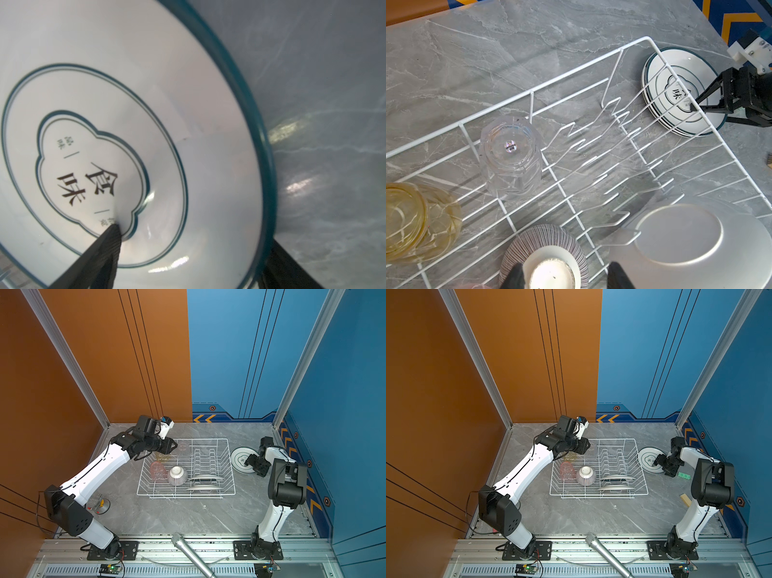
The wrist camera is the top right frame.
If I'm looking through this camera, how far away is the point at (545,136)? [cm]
The range from the camera to the point at (545,136) is 36.9 centimetres.
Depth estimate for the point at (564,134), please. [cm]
The camera sees the point at (564,134) at a depth of 38.0 centimetres.
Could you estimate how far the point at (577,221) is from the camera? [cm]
Relative to the camera, the point at (577,221) sits at a depth of 34.1 centimetres.
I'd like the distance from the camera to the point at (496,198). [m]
The range from the camera to the point at (496,198) is 0.314 metres.
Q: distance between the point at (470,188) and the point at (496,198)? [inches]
A straight line from the point at (470,188) to the point at (496,198) would be 1.5 inches long.
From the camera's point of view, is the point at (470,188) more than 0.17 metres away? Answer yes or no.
yes
